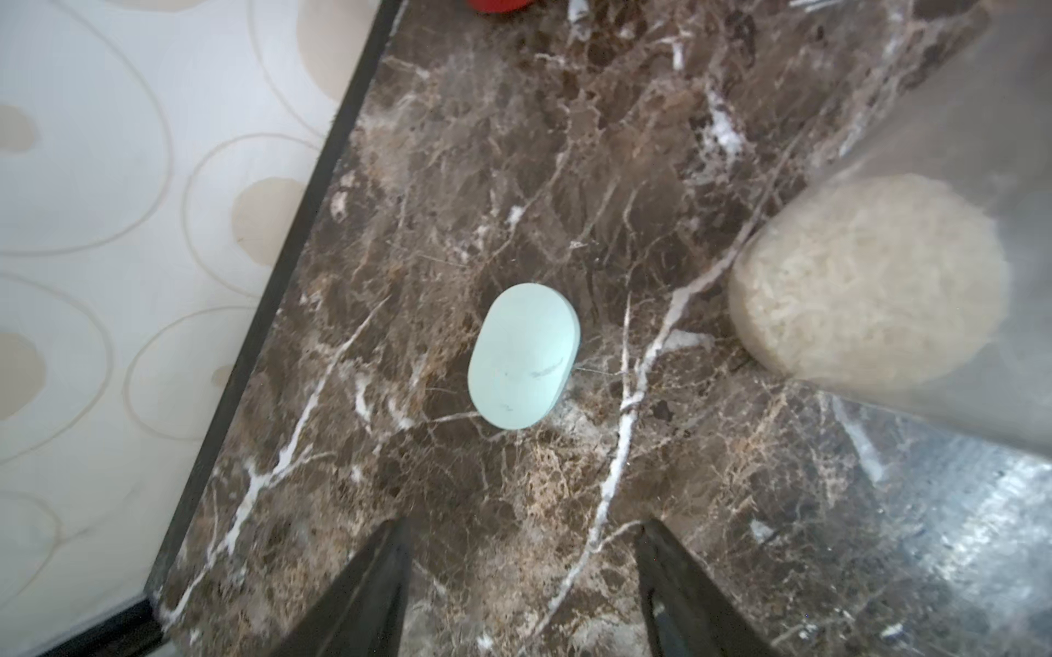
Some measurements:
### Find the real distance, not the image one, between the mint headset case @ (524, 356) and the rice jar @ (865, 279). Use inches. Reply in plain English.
From the mint headset case @ (524, 356) to the rice jar @ (865, 279) it is 4.4 inches.

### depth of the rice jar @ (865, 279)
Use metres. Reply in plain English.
The z-distance from the camera to the rice jar @ (865, 279) is 0.107 metres.

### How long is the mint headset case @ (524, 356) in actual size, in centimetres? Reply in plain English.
A ruler laid along the mint headset case @ (524, 356) would read about 6.0 centimetres.

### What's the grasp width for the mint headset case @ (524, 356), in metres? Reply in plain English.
For the mint headset case @ (524, 356), the width is 0.042 metres.

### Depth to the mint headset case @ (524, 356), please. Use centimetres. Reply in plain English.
Along the camera's viewing axis, the mint headset case @ (524, 356) is 15.1 centimetres out.

